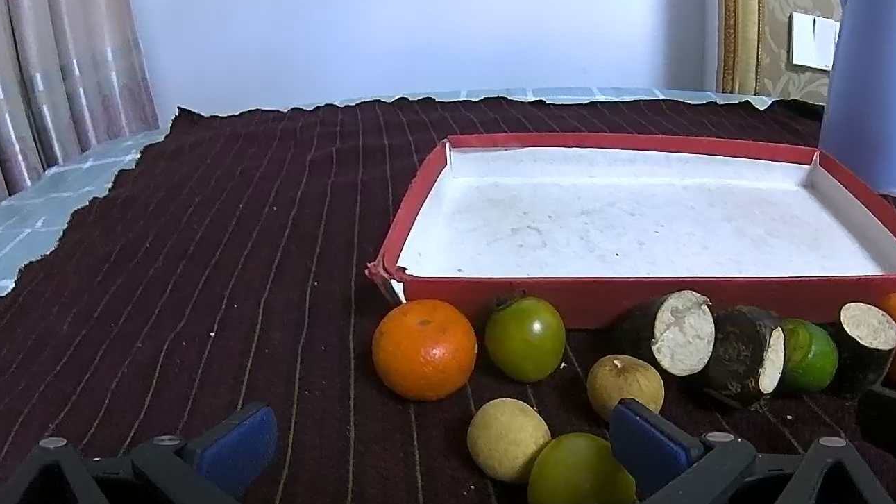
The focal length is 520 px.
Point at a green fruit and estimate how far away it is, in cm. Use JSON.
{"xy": [525, 338], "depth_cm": 20.0}
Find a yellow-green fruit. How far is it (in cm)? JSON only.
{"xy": [577, 484], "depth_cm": 14.0}
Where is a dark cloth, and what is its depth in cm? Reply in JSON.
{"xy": [205, 271], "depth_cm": 31.2}
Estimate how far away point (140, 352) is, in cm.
24.2
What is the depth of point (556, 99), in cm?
62.1
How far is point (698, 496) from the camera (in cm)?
7.1
